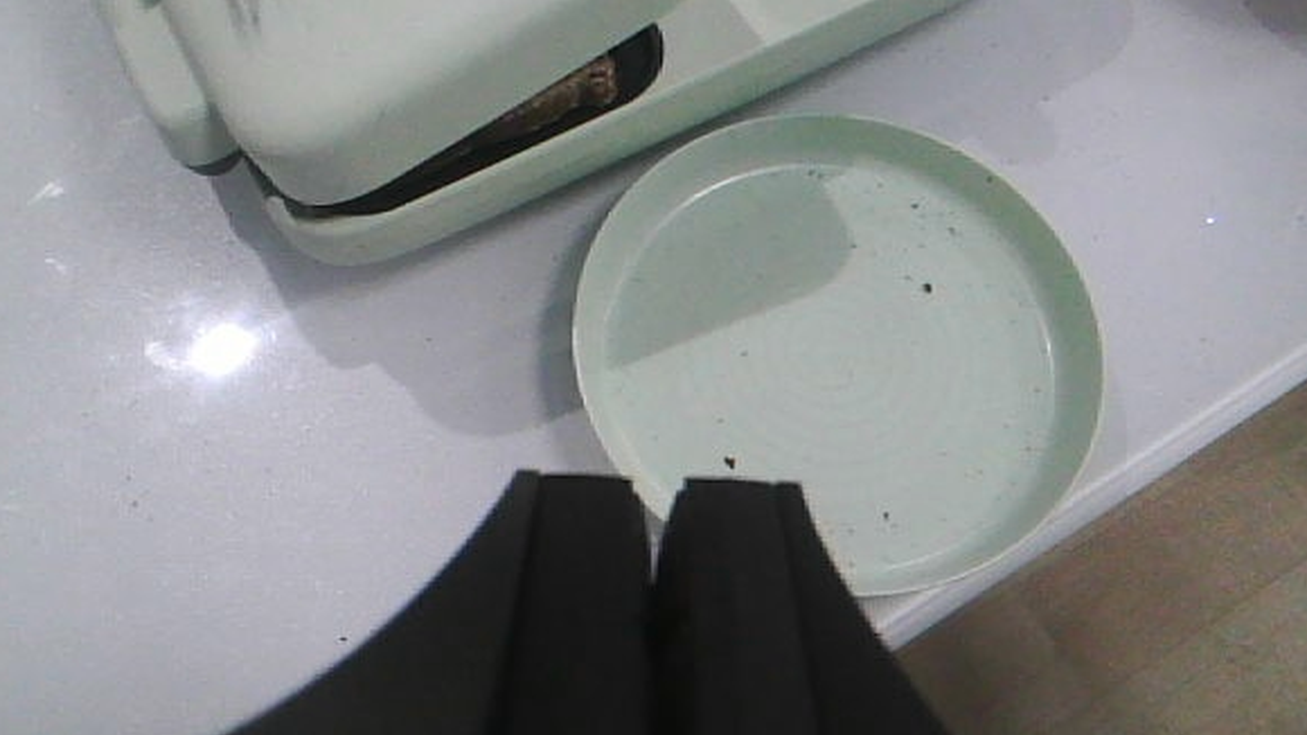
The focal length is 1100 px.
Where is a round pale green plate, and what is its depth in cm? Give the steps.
Location: (825, 305)
Edge pixels: (593, 248), (1089, 441)
Size in the image = sqrt((1089 - 593)^2 + (441 - 248)^2) = 532 px
Physical size ≈ 18.4 cm
Depth = focal length * physical size / size in the image = 1100 * 18.4 / 532 = 38.0 cm
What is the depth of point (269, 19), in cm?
32.9
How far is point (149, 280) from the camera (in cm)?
40.9
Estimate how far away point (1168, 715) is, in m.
1.127
